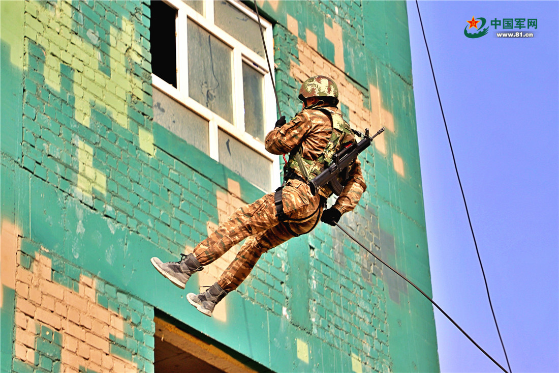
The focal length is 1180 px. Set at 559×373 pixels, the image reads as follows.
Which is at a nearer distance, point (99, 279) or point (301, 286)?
point (99, 279)

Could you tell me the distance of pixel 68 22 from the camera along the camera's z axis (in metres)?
13.3

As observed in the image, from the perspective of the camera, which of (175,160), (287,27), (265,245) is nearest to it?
(265,245)

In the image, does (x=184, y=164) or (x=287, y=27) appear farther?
(x=287, y=27)

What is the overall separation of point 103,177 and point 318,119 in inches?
104

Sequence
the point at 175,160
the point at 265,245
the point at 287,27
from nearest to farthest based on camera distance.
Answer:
the point at 265,245 → the point at 175,160 → the point at 287,27

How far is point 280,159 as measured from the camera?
625 inches

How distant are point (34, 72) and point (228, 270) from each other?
9.99ft

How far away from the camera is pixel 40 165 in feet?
40.0

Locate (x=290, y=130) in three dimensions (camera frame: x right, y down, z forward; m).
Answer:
(0.11, -0.55, 11.59)

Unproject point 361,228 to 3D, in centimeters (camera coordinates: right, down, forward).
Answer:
(116, 60, 1670)

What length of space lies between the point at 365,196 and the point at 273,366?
12.1 feet

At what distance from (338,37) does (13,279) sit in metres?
8.00

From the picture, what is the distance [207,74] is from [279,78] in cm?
140

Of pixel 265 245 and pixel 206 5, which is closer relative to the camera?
pixel 265 245

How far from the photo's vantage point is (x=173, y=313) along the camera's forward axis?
43.0 ft

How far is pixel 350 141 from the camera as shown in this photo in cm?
1201

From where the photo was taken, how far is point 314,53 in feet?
56.6

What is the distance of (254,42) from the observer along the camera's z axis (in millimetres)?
16438

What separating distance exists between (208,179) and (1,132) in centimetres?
318

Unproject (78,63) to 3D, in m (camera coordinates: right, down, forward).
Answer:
(-2.25, -1.37, 13.23)

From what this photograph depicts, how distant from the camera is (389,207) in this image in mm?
17500

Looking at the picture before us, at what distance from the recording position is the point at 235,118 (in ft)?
50.9
